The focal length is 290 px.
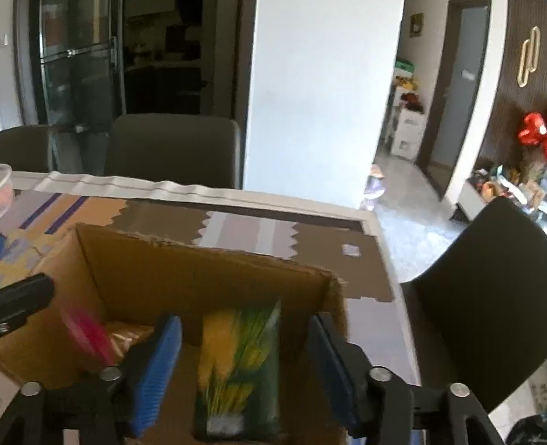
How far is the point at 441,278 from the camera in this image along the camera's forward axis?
634 millimetres

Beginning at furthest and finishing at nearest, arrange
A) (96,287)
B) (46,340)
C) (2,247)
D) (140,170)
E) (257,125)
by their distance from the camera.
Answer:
(257,125) > (140,170) > (2,247) > (96,287) > (46,340)

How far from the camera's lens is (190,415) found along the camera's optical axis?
8.70 inches

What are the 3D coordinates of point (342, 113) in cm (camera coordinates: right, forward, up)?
(31.2, 119.0, 48.1)

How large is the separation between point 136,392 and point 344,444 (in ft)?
0.35

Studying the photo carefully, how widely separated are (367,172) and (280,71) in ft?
2.06

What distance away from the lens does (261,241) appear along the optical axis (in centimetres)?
46.8

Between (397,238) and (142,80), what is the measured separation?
3.21 meters

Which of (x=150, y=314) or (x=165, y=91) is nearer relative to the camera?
(x=150, y=314)

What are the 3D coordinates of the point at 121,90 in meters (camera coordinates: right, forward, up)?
(-0.804, 1.292, 0.739)

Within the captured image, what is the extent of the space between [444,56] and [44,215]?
11.849 feet

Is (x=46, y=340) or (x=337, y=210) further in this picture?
(x=337, y=210)

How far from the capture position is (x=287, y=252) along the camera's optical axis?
1.487 ft

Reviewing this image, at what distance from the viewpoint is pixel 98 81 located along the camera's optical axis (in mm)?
1279

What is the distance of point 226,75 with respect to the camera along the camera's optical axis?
1.28 meters

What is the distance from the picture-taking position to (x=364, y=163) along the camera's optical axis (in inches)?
51.79

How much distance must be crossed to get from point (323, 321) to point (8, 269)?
1.677 ft

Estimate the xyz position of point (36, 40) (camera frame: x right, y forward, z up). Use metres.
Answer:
(-1.436, 1.060, 1.204)

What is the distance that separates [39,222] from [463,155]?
2.75 metres

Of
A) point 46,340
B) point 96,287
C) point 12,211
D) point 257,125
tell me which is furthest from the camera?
point 257,125

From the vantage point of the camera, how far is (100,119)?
1.42 m

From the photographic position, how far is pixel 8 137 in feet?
2.01
